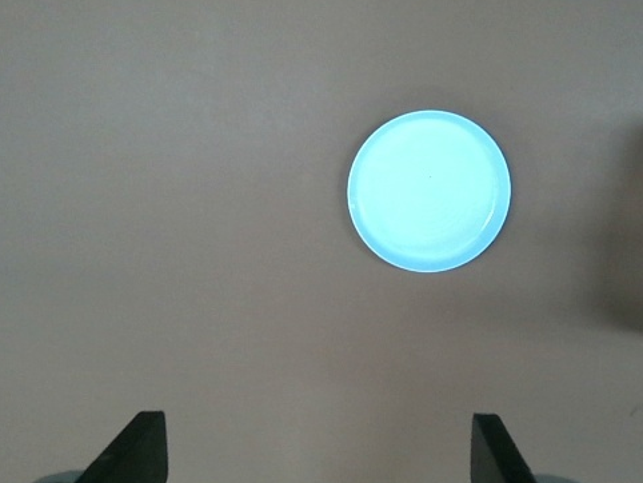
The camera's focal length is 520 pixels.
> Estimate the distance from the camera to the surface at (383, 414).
65.8 cm.
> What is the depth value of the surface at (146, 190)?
65.0 cm.
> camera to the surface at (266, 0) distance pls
59.4 cm.
